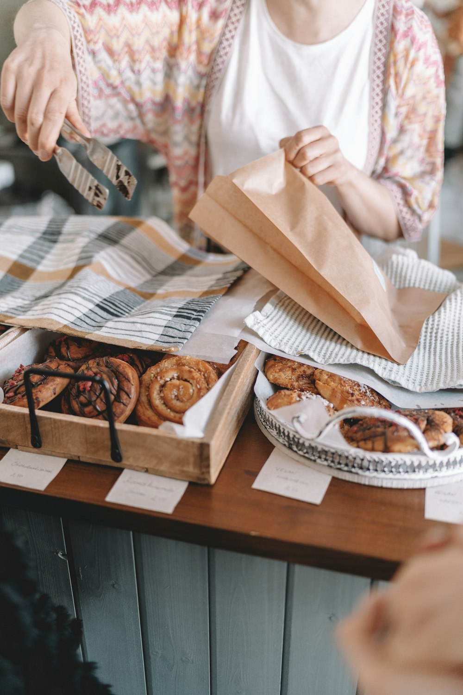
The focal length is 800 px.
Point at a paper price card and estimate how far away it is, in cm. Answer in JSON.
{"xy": [147, 491], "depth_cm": 88.7}
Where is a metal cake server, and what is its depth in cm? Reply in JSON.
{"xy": [99, 162], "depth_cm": 104.8}
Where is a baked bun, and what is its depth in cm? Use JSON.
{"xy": [399, 433], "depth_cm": 87.6}
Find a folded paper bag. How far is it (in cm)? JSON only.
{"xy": [313, 255], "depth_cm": 103.8}
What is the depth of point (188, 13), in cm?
128.6
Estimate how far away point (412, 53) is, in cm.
128.6
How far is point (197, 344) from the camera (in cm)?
103.8
